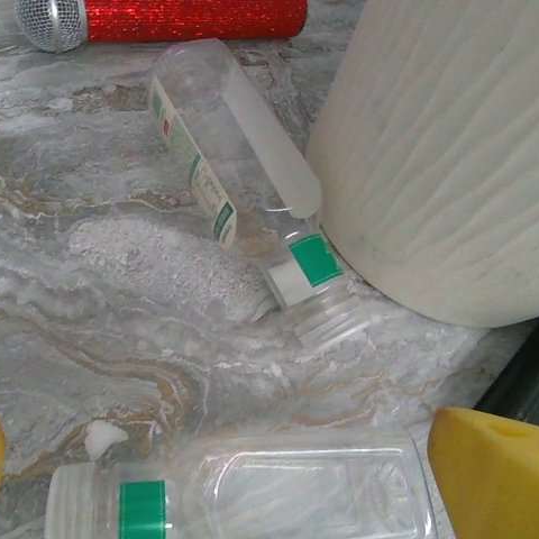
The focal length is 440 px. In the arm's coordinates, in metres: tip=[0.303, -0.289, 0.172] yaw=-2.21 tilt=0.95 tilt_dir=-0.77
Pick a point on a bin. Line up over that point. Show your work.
Bin: at (449, 146)
Spot straight below the gripper: (169, 472)
Offset right in the image ≈ 0.111 m
Offset up in the image ≈ 0.126 m
Image right, in the arm's axes = (cos(yaw), sin(yaw)) = (cos(-2.21), sin(-2.21)) = (-0.597, -0.803)
Image up, in the arm's axes = (-sin(yaw), cos(yaw)) = (0.803, -0.597)
Move = offset right * image right + offset up * image up = 0.111 * (-0.597, -0.803) + 0.126 * (0.803, -0.597) = (0.035, -0.164) m
New position = tip + move = (0.303, -0.289) + (0.035, -0.164) = (0.338, -0.453) m
Length of the move = sqrt(0.035^2 + (-0.164)^2) = 0.168 m
Lined up before the move (within 0.02 m)? 0.168 >= 0.02, so no
